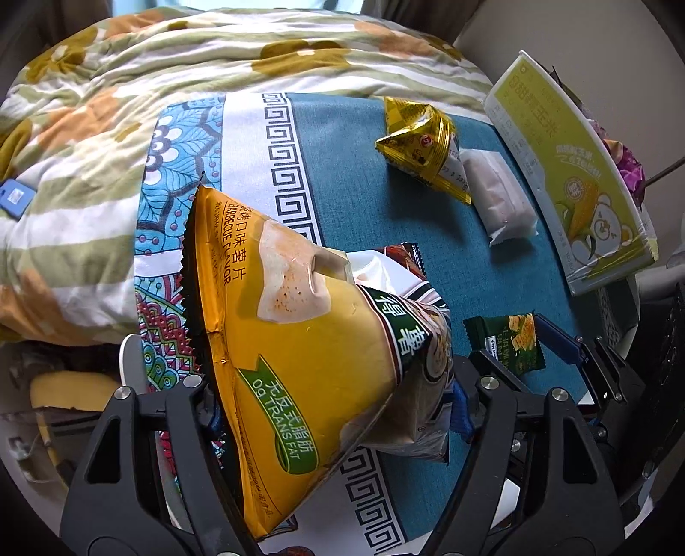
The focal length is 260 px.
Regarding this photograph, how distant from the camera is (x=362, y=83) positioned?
0.52m

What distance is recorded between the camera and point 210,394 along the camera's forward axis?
0.248ft

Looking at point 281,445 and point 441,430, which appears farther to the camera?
point 441,430

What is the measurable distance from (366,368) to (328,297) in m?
0.02

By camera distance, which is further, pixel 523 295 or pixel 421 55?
pixel 421 55

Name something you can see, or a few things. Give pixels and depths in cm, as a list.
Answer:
- chips bag (299, 341): 7.5 cm

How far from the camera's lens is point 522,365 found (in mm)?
154

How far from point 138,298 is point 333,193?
158mm

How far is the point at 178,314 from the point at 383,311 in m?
0.13

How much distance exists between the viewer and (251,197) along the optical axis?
0.18 meters

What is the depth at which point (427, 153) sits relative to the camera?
186 millimetres

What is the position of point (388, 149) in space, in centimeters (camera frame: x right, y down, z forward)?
(3.5, -8.4, 18.1)

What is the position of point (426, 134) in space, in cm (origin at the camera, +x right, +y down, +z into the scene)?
(6.6, -10.1, 18.2)

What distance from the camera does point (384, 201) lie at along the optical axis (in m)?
0.21

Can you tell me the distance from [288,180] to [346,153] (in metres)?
0.06

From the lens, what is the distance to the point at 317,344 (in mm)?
74

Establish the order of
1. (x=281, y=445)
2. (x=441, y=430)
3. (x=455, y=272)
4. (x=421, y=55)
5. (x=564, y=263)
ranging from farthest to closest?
(x=421, y=55) > (x=564, y=263) > (x=455, y=272) > (x=441, y=430) > (x=281, y=445)

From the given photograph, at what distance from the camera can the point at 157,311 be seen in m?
0.13
